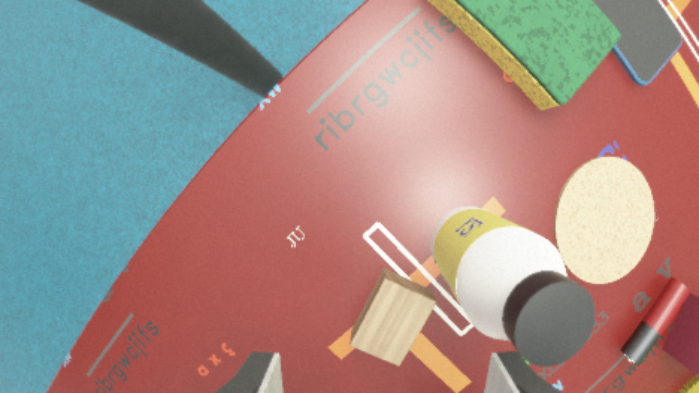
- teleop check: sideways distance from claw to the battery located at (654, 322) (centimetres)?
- 20.9 cm to the right
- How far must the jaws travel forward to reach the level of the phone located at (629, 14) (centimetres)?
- roughly 8.9 cm
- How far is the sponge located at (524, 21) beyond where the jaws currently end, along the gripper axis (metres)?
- roughly 0.065 m
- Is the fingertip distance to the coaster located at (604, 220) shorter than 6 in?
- no
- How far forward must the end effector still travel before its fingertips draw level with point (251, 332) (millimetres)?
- roughly 94 mm
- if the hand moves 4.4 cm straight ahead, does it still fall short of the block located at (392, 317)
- yes
